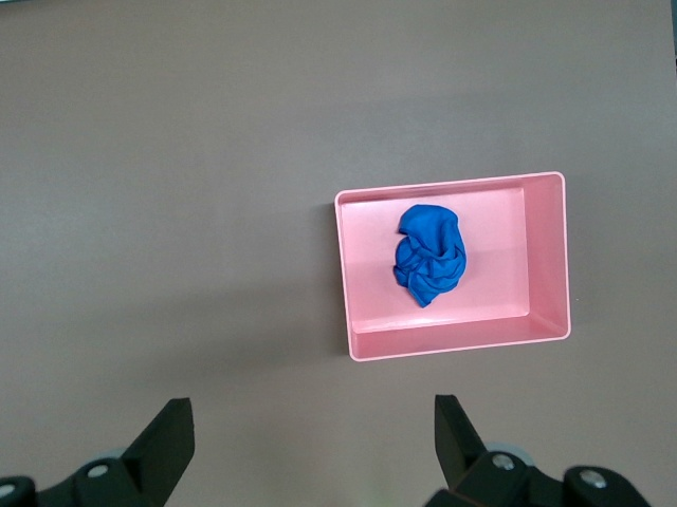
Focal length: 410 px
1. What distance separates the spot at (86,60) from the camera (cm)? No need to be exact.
62
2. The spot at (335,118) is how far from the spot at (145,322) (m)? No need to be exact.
0.45
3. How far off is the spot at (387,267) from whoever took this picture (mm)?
663
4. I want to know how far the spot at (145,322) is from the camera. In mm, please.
661
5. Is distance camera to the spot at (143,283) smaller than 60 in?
yes
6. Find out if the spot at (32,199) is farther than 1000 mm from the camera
no
